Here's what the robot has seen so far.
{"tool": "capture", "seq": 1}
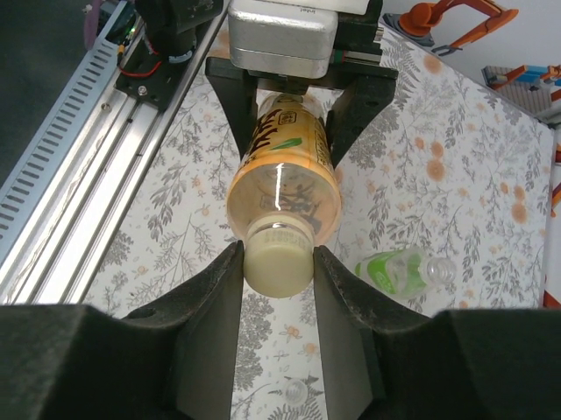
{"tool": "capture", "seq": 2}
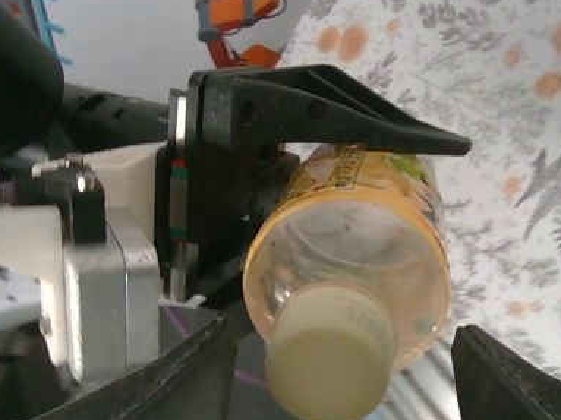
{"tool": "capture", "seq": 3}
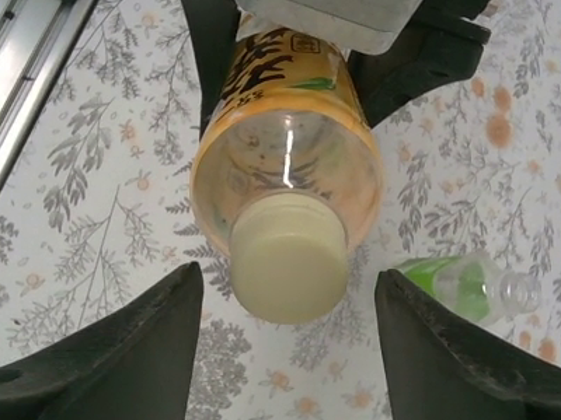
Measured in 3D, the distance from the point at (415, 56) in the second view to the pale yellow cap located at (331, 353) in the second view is forty-six centimetres.
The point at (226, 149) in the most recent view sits seventeen centimetres from the camera.
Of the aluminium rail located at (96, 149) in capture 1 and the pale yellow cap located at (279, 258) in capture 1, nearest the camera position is the pale yellow cap.
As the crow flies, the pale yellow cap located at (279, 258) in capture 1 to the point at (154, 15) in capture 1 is thirty-eight centimetres.
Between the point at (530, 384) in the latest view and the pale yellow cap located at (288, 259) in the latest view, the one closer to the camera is the point at (530, 384) in the latest view.
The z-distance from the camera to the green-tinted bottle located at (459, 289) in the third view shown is forty-two centimetres.
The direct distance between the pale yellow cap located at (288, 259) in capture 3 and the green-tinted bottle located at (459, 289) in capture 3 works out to thirty-one centimetres.
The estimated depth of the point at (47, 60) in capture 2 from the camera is twenty-four centimetres.
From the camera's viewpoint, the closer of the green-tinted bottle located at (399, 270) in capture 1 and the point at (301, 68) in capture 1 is the point at (301, 68) in capture 1.
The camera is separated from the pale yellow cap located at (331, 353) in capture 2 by thirteen centimetres.
